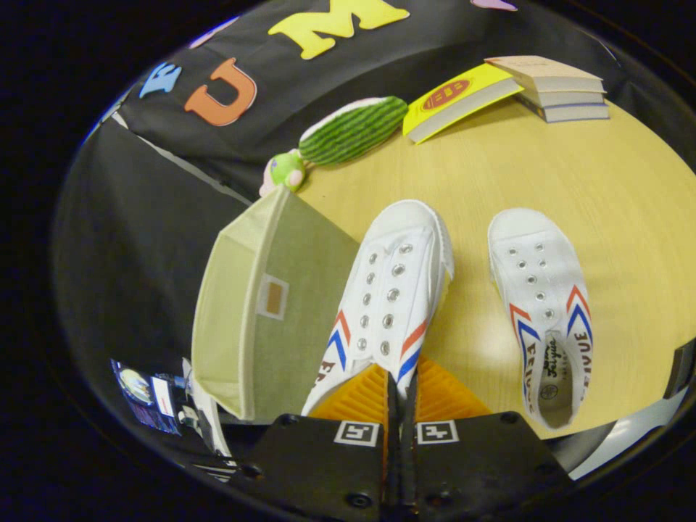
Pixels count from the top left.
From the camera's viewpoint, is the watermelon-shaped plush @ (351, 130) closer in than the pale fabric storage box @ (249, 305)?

No.

